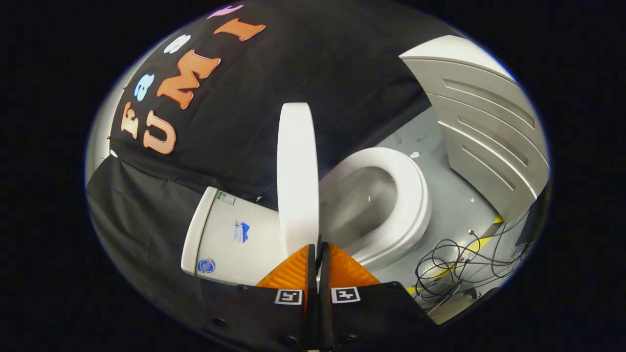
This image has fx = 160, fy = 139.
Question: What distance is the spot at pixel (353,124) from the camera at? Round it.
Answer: 94 cm.

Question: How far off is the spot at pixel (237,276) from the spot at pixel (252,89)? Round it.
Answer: My estimate is 91 cm.

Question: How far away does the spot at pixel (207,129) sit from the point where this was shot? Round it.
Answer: Roughly 75 cm from the viewpoint.

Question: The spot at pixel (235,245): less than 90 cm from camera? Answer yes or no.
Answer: yes

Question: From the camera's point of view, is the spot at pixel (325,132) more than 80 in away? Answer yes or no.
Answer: no

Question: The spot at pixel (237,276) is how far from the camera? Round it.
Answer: Looks like 29 cm.

